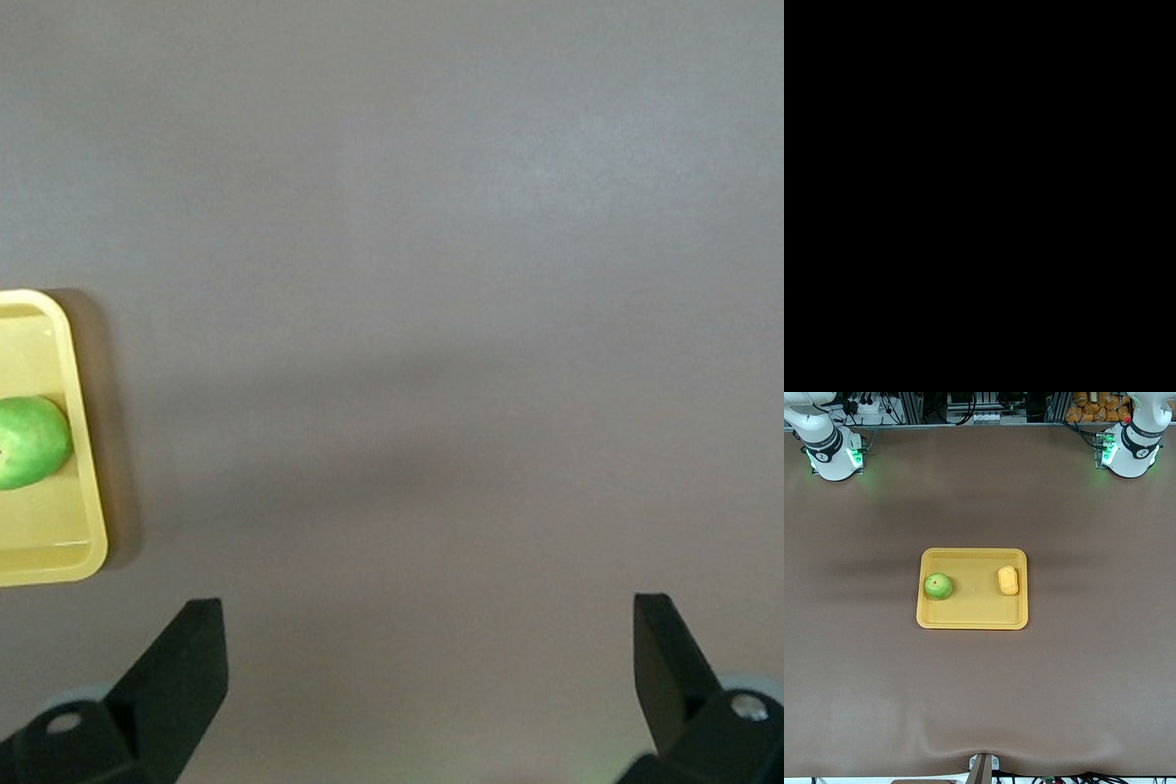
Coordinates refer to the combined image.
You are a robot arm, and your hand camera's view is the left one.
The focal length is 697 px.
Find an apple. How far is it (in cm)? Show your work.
Location: (17, 442)
Edges: (0, 400), (27, 484)
Span in pixels = √((27 - 0)² + (484 - 400)²) = 88 px
Actual span ≈ 7.3 cm
Distance = focal length × actual span / span in pixels = 697 × 7.3 / 88 = 57.8 cm
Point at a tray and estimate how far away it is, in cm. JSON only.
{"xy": [5, 560], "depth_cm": 63.5}
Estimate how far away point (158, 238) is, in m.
0.601
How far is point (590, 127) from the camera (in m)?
0.579
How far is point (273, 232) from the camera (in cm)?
59.9
